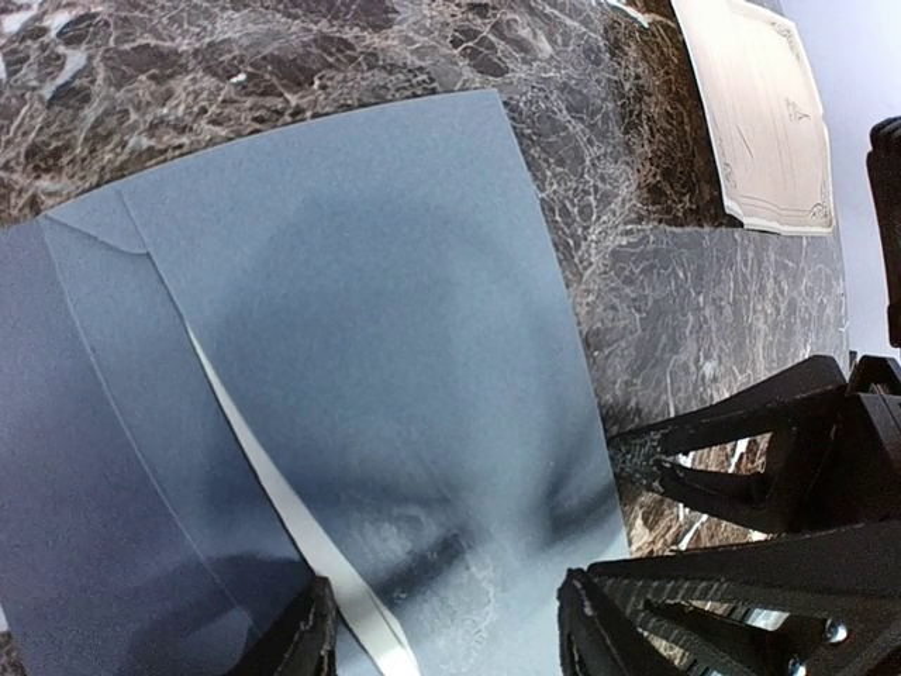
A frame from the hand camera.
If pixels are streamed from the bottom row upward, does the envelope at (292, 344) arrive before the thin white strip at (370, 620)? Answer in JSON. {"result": "no"}
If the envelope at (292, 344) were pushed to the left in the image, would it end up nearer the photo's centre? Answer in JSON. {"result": "no"}
